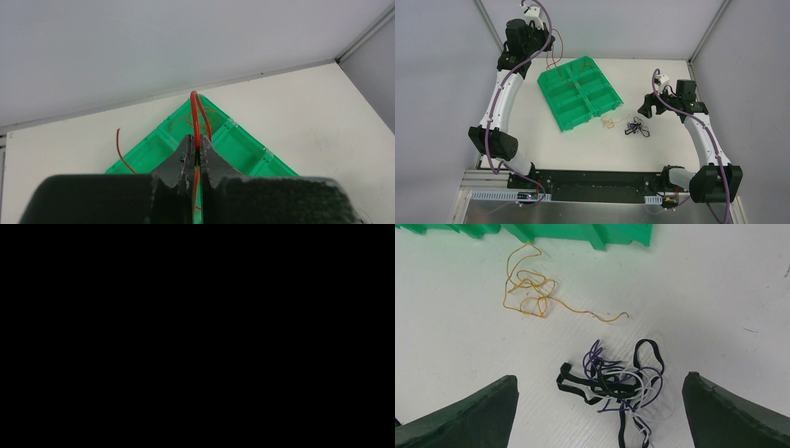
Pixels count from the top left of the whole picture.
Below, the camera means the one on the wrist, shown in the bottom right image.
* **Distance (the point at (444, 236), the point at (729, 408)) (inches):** 16.1
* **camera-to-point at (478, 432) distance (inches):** 4.0
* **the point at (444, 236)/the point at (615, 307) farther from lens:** point at (444, 236)
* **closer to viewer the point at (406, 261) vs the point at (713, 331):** point at (713, 331)
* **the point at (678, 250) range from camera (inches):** 12.4
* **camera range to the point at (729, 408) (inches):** 3.7
